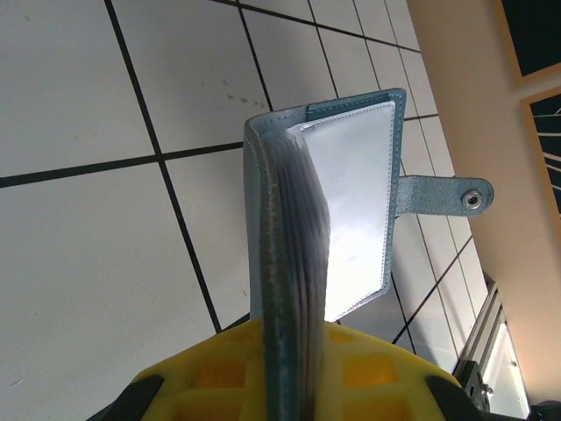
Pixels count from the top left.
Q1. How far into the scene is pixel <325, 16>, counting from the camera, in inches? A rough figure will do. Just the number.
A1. 13

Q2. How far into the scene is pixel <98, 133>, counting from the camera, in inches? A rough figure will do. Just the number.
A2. 6

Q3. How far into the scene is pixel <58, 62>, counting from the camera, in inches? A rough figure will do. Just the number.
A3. 6

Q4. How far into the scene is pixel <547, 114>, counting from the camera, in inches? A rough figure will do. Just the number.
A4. 20

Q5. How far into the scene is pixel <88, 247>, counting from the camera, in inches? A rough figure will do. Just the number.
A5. 6

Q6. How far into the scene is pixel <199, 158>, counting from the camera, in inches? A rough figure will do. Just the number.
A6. 8

